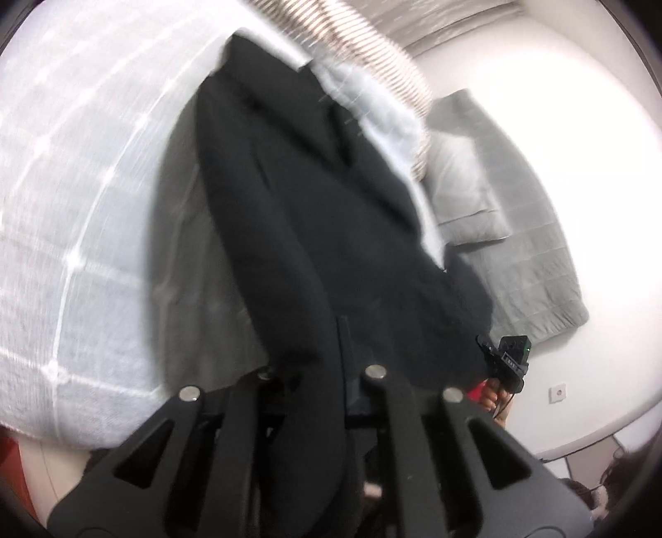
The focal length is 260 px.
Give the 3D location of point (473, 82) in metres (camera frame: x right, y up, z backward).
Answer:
(1.282, 1.525, -1.445)

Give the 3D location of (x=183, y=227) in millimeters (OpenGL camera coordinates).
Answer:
(-110, 29, -181)

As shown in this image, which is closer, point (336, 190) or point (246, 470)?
point (246, 470)

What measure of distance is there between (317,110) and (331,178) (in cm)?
14.1

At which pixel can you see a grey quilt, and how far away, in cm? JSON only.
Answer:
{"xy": [533, 257], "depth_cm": 92.9}

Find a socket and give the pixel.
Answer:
(557, 392)

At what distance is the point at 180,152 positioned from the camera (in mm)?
197

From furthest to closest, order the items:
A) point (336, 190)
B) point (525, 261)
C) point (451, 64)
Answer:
1. point (451, 64)
2. point (525, 261)
3. point (336, 190)

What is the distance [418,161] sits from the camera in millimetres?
989

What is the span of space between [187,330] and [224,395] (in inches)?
3.85

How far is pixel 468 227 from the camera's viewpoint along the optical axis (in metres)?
0.997

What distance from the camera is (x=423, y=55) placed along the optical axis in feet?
6.049

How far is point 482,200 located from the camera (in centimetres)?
101.9

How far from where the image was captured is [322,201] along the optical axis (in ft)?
1.098

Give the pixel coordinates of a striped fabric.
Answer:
(372, 45)

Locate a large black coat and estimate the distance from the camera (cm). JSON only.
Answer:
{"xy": [323, 206], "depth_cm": 33.0}

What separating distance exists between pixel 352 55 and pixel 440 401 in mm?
959

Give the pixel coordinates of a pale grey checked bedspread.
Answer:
(62, 248)

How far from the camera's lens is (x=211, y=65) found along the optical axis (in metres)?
0.265

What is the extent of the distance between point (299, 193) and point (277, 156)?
55 millimetres

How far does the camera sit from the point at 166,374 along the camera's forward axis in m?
0.132

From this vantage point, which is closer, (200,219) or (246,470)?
(246,470)
